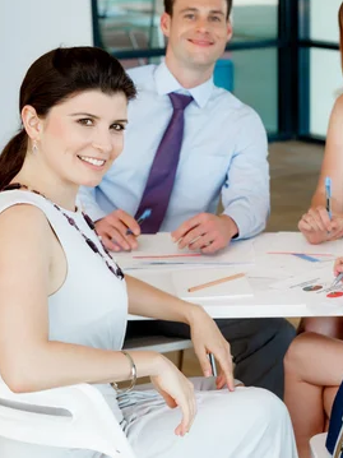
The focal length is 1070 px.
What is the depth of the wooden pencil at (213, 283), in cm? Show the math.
Opposite edges: (187, 291), (245, 274)
Real size parallel to the image plane: about 13.8 cm
Size in the image = sqrt((245 - 187)^2 + (291 - 274)^2) = 60 px
Depth = focal length * real size / size in the image = 1070 * 13.8 / 60 = 246.1 cm
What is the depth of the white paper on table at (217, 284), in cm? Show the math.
Opposite edges: (173, 287), (249, 282)
Real size parallel to the image plane: about 17.5 cm
Size in the image = sqrt((249 - 173)^2 + (287 - 282)^2) = 76 px
Depth = focal length * real size / size in the image = 1070 * 17.5 / 76 = 246.4 cm
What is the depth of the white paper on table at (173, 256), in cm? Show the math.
Opposite edges: (112, 254), (253, 249)
Real size parallel to the image plane: about 35.4 cm
Size in the image = sqrt((253 - 112)^2 + (254 - 249)^2) = 141 px
Depth = focal length * real size / size in the image = 1070 * 35.4 / 141 = 268.6 cm
